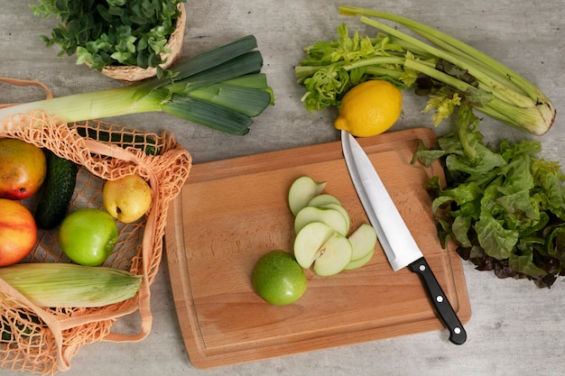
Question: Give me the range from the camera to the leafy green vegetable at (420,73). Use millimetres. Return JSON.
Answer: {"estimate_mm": 1117}

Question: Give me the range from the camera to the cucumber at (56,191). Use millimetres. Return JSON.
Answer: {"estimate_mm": 1062}

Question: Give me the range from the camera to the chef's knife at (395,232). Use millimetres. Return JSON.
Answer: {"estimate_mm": 1089}

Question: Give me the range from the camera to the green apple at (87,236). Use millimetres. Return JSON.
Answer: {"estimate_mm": 1038}

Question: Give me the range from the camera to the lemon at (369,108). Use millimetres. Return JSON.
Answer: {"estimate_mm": 1067}

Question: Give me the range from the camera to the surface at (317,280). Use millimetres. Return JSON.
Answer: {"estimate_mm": 1093}

